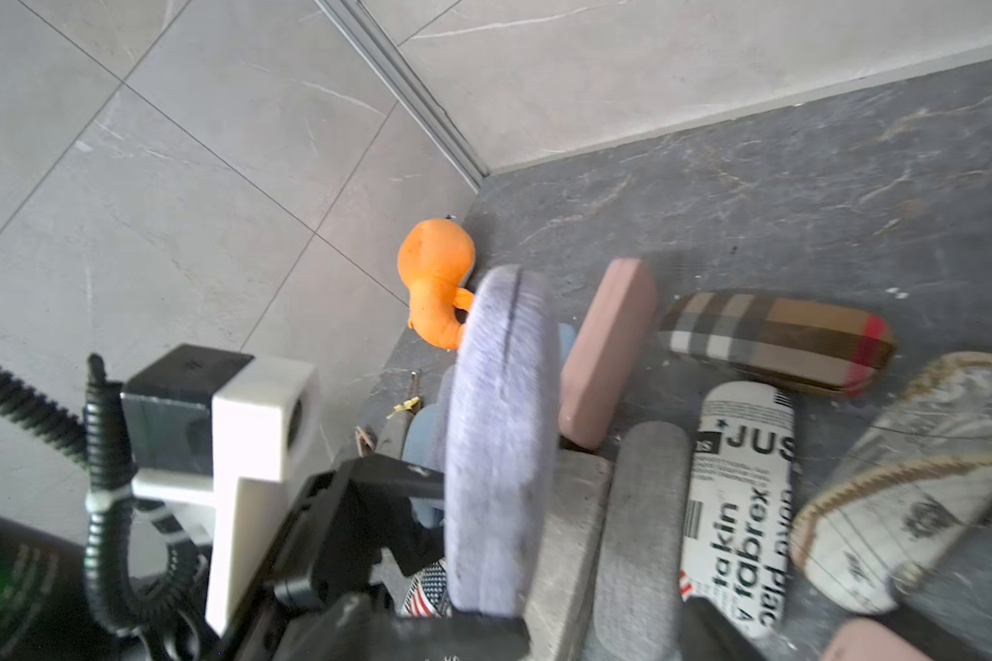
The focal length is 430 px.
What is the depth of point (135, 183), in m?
0.531
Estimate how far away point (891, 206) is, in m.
0.335
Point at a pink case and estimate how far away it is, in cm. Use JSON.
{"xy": [620, 317], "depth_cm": 37.4}
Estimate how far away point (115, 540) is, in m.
0.130
